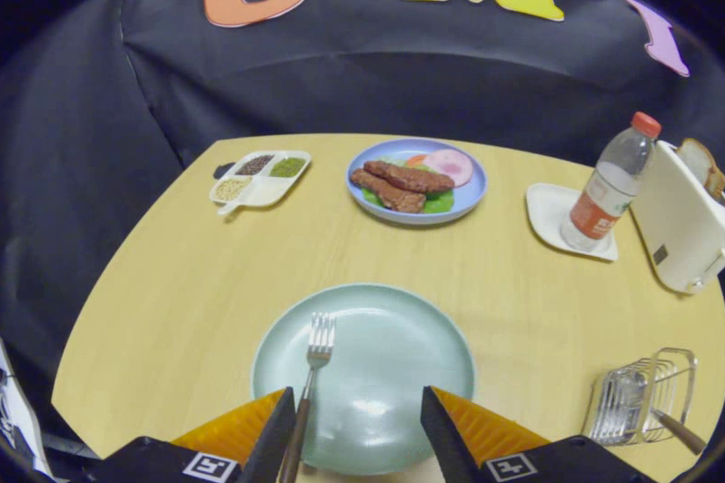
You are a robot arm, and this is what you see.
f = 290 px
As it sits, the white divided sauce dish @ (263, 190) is 2.0 centimeters tall.
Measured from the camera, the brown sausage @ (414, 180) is 38.9 centimeters away.
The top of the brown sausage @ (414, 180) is 4.4 centimeters above the work surface.
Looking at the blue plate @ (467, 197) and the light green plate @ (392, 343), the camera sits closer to the light green plate.
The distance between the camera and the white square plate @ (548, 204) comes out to 38.1 centimeters.
